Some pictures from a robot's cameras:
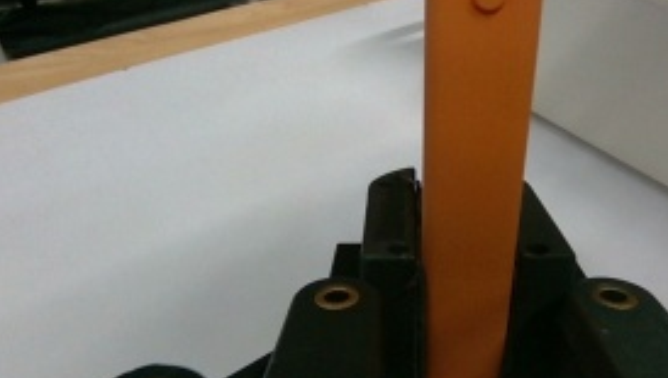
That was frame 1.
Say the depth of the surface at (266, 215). The depth is 26.0 cm.
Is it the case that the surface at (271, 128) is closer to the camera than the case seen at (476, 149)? No.
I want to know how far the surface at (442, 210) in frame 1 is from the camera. Its depth is about 7.0 cm.
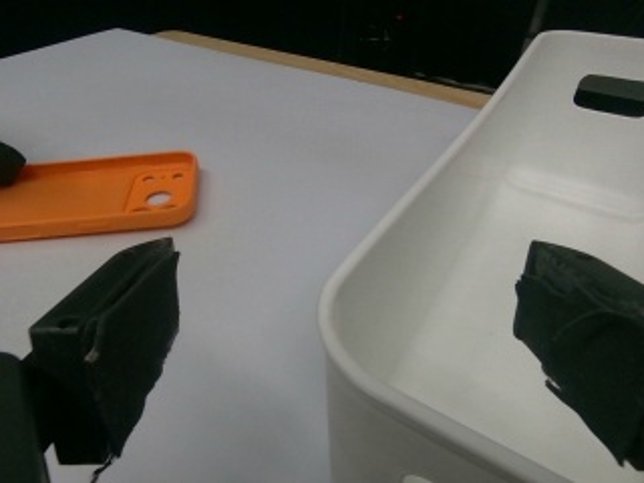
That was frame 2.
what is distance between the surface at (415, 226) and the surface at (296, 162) About 20.5 cm, straight-line.
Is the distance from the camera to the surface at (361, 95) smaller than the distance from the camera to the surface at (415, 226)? No.
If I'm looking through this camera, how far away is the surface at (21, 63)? Depth: 49.1 cm.
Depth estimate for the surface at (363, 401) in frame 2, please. I'd estimate 7.8 cm.
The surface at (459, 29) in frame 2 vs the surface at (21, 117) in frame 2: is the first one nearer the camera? No.
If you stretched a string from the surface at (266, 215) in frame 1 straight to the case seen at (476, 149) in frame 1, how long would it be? Around 20.2 cm.
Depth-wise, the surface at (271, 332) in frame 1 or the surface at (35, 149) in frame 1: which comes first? The closer one is the surface at (271, 332) in frame 1.
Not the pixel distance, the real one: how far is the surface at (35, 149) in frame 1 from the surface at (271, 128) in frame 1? They're about 12.5 cm apart.
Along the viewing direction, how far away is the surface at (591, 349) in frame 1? 6.2 cm, roughly.
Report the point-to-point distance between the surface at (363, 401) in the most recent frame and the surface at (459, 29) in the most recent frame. Approximately 234.1 cm.
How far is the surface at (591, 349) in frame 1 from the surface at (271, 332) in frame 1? They're about 16.3 cm apart.
